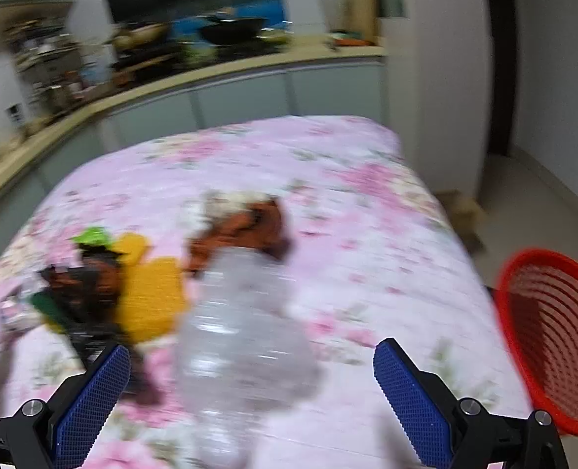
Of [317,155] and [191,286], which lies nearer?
[191,286]

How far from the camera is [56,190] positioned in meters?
0.50

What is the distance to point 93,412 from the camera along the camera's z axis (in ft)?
0.21

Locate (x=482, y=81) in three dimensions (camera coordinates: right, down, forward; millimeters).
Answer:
(691, -543, 802)

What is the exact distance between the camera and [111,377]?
3.16 inches

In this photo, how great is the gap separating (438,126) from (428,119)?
0.05 m

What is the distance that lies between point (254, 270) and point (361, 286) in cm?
10.5

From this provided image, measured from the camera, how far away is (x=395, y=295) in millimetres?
218

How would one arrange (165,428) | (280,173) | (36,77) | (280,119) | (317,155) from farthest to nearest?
(36,77) → (280,119) → (317,155) → (280,173) → (165,428)

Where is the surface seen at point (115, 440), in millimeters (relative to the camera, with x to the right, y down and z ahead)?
(-112, 136, 142)

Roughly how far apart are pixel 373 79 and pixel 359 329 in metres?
1.14

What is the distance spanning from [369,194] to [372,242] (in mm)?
79

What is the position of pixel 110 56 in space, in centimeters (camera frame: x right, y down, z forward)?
(-93.3, -102.3, 125.5)

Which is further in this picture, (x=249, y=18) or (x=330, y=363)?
(x=249, y=18)

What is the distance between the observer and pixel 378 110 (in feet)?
3.76

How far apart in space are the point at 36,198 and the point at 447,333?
101.3cm

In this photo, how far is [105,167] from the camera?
51.5 centimetres

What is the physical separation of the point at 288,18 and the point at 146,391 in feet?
5.62

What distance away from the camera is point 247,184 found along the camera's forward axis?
382mm

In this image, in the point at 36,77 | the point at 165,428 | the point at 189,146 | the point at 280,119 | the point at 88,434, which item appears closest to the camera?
the point at 88,434

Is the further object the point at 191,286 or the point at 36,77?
the point at 36,77

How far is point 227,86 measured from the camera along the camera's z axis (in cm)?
104.2

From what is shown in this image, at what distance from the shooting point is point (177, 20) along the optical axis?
1252 mm
